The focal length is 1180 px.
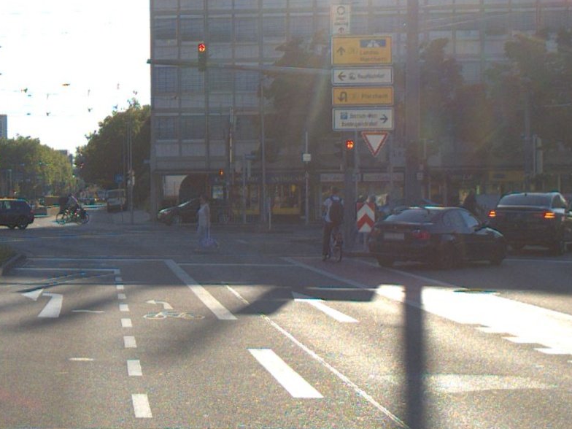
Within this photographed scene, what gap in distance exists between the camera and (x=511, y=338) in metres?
14.1

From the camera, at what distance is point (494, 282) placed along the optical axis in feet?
76.8

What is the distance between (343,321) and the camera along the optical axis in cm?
1534

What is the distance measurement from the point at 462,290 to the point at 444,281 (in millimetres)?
1667

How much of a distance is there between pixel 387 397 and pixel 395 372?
1331 mm

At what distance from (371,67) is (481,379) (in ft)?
87.5

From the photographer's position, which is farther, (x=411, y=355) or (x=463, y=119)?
(x=463, y=119)

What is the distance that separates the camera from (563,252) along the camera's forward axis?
33667mm

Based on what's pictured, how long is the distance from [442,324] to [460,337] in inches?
56.5

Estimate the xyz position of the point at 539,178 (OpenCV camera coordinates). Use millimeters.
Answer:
(15325, -2120, 74369)

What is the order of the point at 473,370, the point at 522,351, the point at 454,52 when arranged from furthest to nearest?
the point at 454,52
the point at 522,351
the point at 473,370

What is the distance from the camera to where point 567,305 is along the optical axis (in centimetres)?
1863

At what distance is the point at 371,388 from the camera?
989cm

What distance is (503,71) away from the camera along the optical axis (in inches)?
3125

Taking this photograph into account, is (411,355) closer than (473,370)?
No

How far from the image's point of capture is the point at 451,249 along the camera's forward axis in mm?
27925

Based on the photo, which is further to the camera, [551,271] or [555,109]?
[555,109]

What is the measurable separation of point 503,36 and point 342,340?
225 ft

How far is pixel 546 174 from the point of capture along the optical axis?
246 ft

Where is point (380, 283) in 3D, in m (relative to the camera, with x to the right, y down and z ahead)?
(1.75, 1.23, 22.41)

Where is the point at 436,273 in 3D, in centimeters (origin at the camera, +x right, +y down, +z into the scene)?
(316, 119, 2555)

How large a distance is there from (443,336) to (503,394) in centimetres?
409

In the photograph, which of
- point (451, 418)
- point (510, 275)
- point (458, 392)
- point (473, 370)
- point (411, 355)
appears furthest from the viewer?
point (510, 275)
